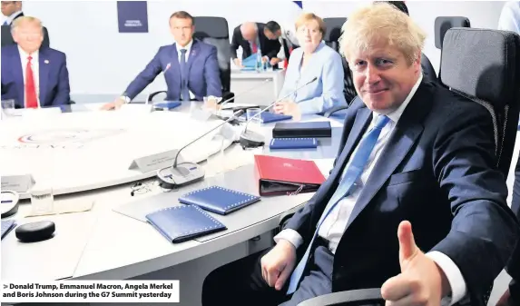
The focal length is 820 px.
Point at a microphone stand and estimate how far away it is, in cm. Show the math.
Position in the image: (186, 168)
Endpoints: (164, 187), (240, 110)
Size in pixels = sqrt((240 - 164)^2 + (187 - 110)^2) = 108 px
Physical size: about 41.3 cm
Depth = focal length * physical size / size in pixels = 820 * 41.3 / 108 = 313.6 cm
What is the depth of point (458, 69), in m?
2.769
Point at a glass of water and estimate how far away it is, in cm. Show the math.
Position in the image: (42, 199)
Endpoints: (40, 183), (44, 213)
Size in pixels = sqrt((44 - 40)^2 + (213 - 183)^2) = 30 px
Physical size: about 10.5 cm
Depth = focal length * physical size / size in pixels = 820 * 10.5 / 30 = 287.0 cm
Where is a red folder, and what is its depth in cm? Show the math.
Position in the image: (287, 175)
Endpoints: (256, 172), (324, 179)
Size in pixels = sqrt((324 - 256)^2 + (179 - 172)^2) = 68 px
Physical size: about 25.9 cm
Depth = focal length * physical size / size in pixels = 820 * 25.9 / 68 = 312.3 cm
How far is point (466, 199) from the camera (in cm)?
231.1
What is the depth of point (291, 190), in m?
3.049
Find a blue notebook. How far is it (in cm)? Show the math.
Position in the image: (219, 199)
Endpoints: (179, 198), (259, 200)
Size in pixels = sqrt((259 - 179)^2 + (200 - 198)^2) = 80 px
Physical size: about 28.4 cm
Depth = focal length * physical size / size in pixels = 820 * 28.4 / 80 = 291.1 cm
